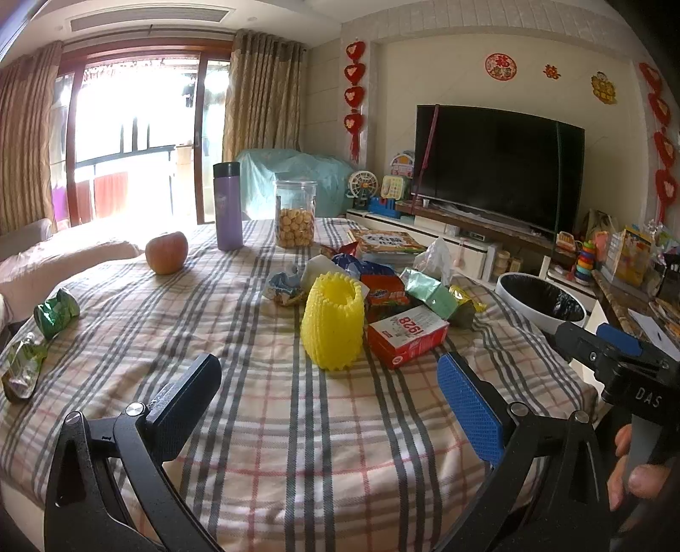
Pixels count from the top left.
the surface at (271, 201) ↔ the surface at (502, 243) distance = 172cm
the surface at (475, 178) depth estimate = 142cm
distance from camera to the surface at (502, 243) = 140cm
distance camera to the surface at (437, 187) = 165cm
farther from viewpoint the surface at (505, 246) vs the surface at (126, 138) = The surface at (126, 138)
